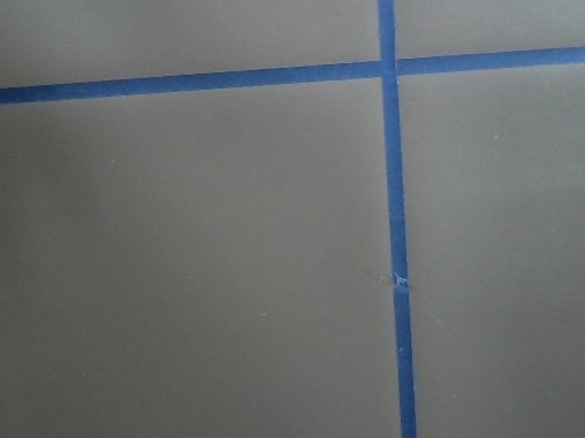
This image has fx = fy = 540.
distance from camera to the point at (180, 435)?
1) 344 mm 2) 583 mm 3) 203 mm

1

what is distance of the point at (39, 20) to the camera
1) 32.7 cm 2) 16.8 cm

1

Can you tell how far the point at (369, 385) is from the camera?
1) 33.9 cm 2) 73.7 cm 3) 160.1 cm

1

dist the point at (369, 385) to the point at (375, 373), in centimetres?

0.9 cm.

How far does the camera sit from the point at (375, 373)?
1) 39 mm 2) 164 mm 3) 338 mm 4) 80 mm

3

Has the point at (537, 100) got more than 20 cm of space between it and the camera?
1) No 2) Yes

2

